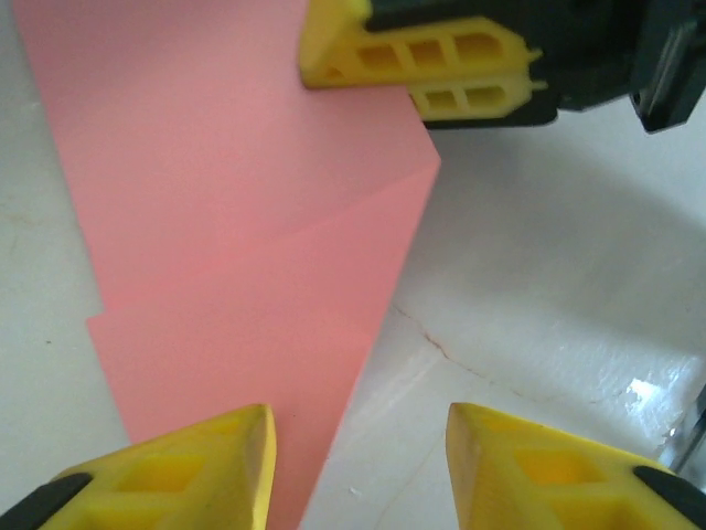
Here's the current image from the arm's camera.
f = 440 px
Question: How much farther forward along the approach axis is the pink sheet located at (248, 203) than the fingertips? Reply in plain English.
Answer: For the fingertips to be even with the pink sheet located at (248, 203), the arm must advance 2.3 in.

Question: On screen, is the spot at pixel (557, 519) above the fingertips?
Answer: No.

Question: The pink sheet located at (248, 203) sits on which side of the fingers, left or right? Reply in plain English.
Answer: To center on the pink sheet located at (248, 203), the arm must translate left.

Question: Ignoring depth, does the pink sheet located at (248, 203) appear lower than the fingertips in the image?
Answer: No.

